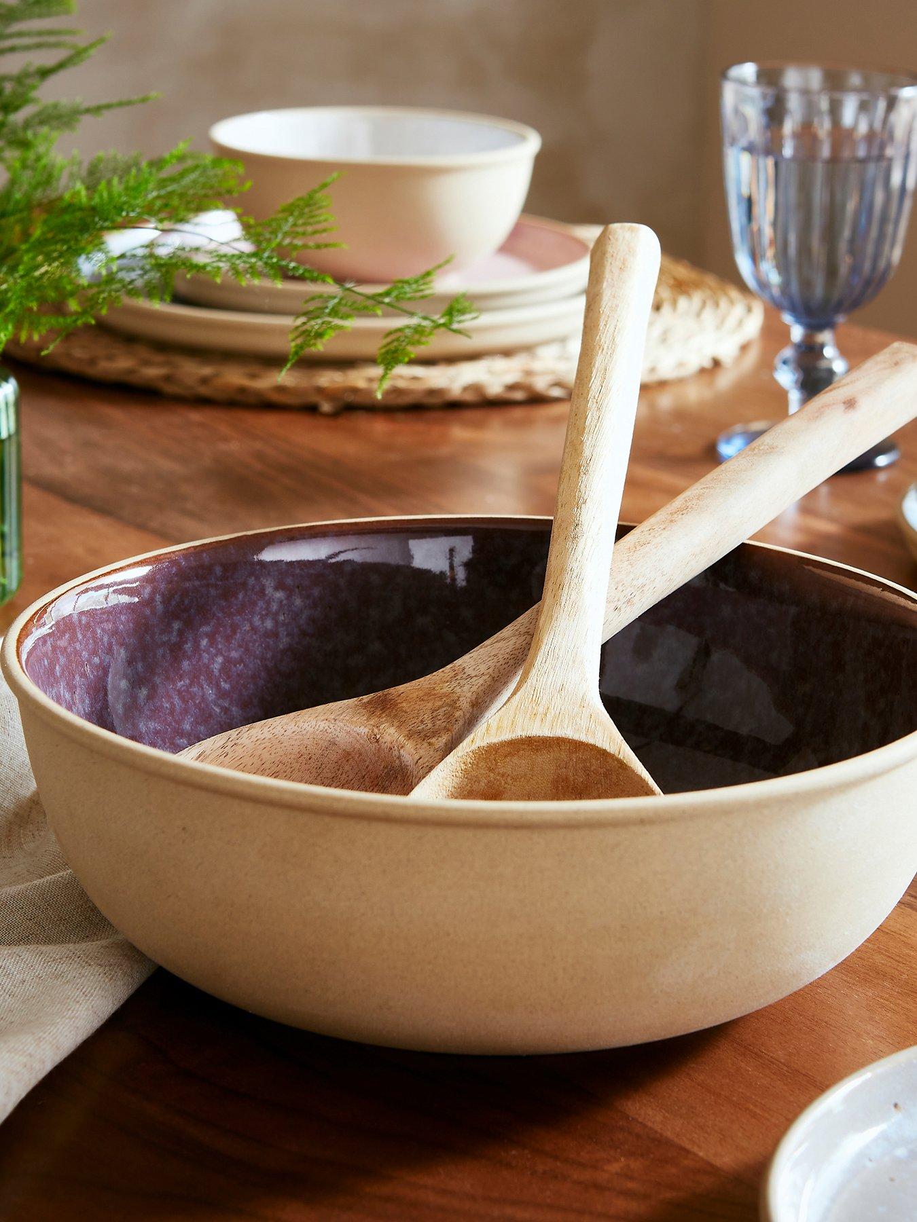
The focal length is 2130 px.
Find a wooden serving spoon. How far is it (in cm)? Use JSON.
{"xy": [576, 572], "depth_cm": 68.5}
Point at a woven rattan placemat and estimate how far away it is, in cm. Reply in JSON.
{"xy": [483, 379], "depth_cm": 108.3}
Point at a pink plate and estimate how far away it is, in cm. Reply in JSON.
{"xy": [486, 279], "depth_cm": 119.7}
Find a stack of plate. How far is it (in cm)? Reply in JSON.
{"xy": [493, 284], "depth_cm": 111.0}
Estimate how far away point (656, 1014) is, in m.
0.61
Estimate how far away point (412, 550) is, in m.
0.75
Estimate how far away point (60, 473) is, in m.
1.00
